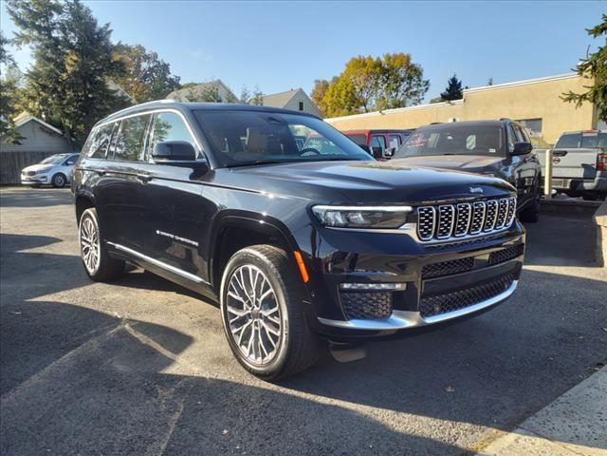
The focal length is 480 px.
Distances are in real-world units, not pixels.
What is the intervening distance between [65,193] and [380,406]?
1971 cm

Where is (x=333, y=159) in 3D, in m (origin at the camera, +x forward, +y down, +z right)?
(4.09, -0.59, 0.26)

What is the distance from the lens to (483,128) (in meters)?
7.70

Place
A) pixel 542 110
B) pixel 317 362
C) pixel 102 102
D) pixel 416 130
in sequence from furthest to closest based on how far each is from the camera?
pixel 102 102
pixel 542 110
pixel 416 130
pixel 317 362

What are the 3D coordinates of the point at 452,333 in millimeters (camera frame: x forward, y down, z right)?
(3951, 872, 1232)

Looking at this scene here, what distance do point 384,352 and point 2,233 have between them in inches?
344

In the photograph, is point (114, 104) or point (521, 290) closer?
point (521, 290)

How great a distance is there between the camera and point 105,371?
332 centimetres

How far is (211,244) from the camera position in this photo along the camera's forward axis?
345 cm

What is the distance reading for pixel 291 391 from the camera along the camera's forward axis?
3.04 meters

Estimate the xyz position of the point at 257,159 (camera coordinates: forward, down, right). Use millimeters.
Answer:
(3742, -537, -359)

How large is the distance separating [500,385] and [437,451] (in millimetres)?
902

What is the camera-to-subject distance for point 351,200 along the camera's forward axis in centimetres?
269

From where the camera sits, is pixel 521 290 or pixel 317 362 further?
pixel 521 290

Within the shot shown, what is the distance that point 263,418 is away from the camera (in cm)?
273

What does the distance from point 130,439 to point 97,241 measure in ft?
10.8

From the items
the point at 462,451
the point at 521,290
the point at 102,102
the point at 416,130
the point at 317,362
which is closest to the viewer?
the point at 462,451

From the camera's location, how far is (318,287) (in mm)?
2701

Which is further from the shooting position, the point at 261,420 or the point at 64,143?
the point at 64,143

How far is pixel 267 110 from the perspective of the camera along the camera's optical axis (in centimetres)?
446

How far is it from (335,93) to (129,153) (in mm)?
59443

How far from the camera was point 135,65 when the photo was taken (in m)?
77.4

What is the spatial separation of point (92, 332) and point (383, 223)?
277cm
